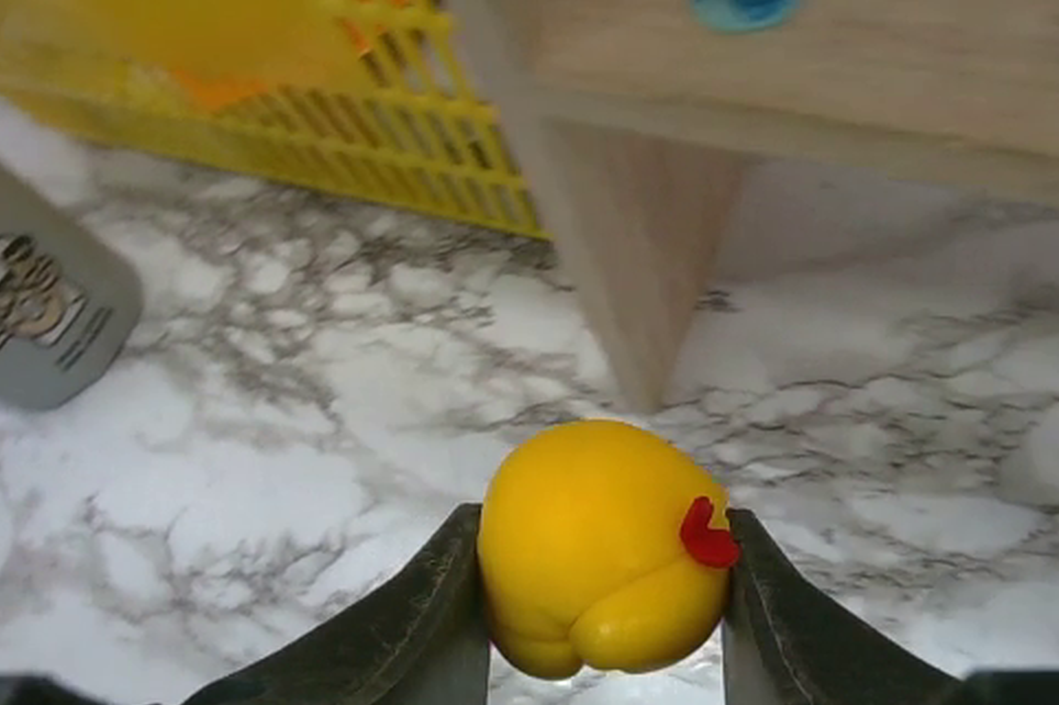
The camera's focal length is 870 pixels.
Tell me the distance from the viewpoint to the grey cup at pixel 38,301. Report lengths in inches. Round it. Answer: About 16 inches from the camera.
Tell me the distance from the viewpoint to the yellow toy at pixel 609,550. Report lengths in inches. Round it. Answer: About 5 inches from the camera.
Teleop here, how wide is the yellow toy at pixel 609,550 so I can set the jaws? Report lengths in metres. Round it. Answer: I'd estimate 0.04 metres.
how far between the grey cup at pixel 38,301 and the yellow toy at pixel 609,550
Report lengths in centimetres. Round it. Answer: They're about 42 centimetres apart.
